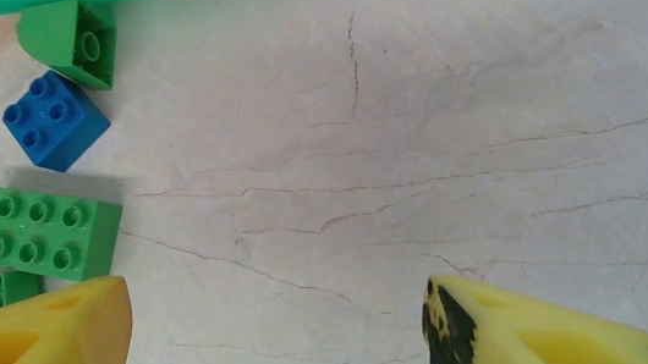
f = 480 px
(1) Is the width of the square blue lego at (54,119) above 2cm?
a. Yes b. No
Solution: a
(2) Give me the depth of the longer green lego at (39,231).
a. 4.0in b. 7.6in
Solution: b
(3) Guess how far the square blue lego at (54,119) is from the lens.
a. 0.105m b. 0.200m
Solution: b
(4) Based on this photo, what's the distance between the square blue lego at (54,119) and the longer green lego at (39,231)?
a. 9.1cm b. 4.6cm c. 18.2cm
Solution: b
